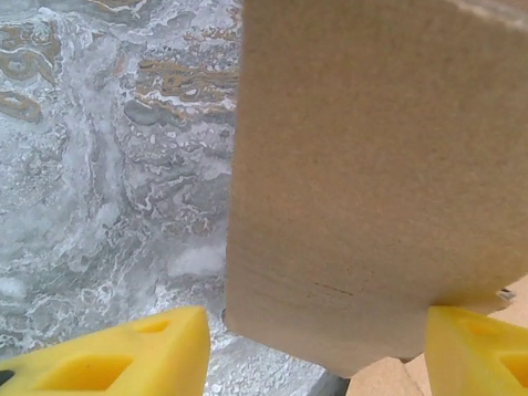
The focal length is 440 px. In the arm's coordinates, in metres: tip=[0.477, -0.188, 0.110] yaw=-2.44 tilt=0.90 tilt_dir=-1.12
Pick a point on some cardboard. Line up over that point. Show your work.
Cardboard: pixel (436, 138)
Going straight down, the gripper lands at: (251, 344)
Offset right in the picture ≈ 0.001 m
Offset up in the picture ≈ 0.021 m
Picture right, in the arm's axes = (cos(yaw), sin(yaw)) = (cos(-2.44), sin(-2.44)) = (-0.764, -0.645)
Picture up, in the arm's axes = (-sin(yaw), cos(yaw)) = (0.645, -0.764)
Move = offset right · picture right + offset up · picture up = 0.001 · (-0.764, -0.645) + 0.021 · (0.645, -0.764) = (0.013, -0.017) m
Goal = tip + move = (0.477, -0.188) + (0.013, -0.017) = (0.490, -0.205) m
Distance to move = √(0.013² + (-0.017)²) = 0.021 m
Lined up already (within 0.02 m)? 0.021 ≥ 0.02, so no
